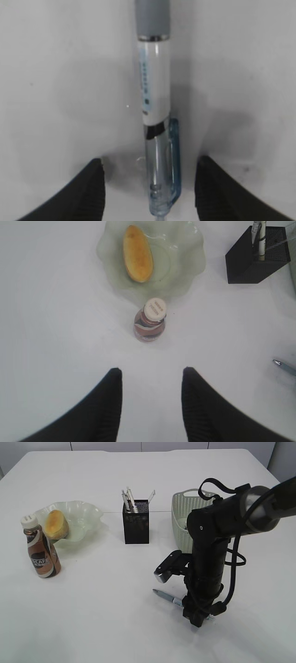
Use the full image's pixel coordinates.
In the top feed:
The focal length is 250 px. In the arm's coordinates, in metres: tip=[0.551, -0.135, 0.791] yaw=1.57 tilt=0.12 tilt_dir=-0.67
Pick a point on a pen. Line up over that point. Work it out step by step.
Pen: at (155, 102)
Where the gripper would land: (149, 165)
Gap right in the image ≈ 0.002 m
Gap up in the image ≈ 0.038 m
Image right, in the arm's axes = (cos(yaw), sin(yaw)) = (cos(1.57), sin(1.57)) = (0.001, 1.000)
Image up, in the arm's axes = (-sin(yaw), cos(yaw)) = (-1.000, 0.001)
Move = gap right * image right + gap up * image up = 0.002 * (0.001, 1.000) + 0.038 * (-1.000, 0.001) = (-0.038, 0.002) m
New position = tip + move = (0.551, -0.135) + (-0.038, 0.002) = (0.513, -0.133) m
Length of the move = sqrt((-0.038)^2 + 0.002^2) = 0.038 m
Already lined up (within 0.02 m)? 0.038 >= 0.02, so no
